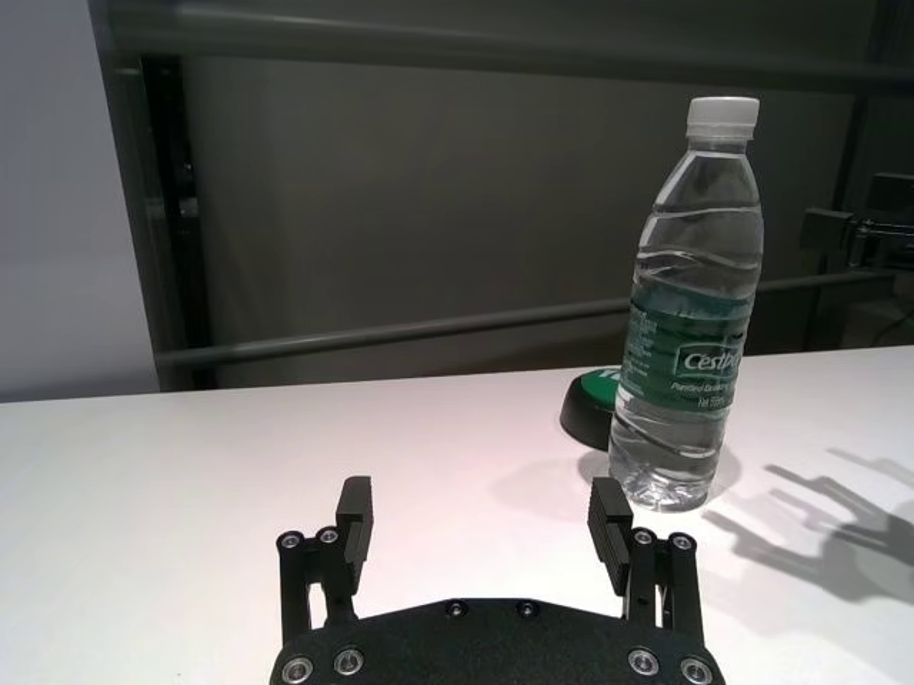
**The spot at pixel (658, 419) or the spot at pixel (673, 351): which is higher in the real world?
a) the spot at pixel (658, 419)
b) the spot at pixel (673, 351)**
b)

